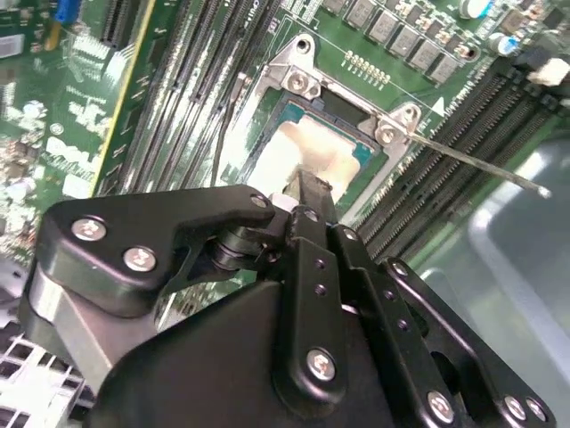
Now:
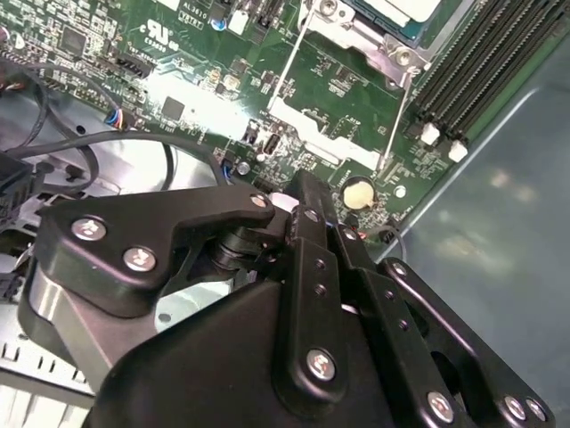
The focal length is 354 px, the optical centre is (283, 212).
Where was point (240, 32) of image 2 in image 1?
hidden
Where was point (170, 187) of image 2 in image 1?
hidden
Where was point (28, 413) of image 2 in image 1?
out of view
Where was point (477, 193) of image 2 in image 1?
hidden
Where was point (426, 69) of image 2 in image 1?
hidden
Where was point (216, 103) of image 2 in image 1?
hidden
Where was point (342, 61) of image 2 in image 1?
hidden
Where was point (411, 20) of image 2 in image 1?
hidden
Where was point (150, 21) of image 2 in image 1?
hidden
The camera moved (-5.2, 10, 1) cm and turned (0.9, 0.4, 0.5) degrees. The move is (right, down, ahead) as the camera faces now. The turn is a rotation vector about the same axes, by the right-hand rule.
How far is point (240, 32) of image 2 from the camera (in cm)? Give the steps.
Same point in image 1: hidden, so can't triangulate
Depth by eye ~ 16.5 cm
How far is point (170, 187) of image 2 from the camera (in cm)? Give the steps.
Same point in image 1: hidden, so can't triangulate
Depth by eye ~ 24.4 cm
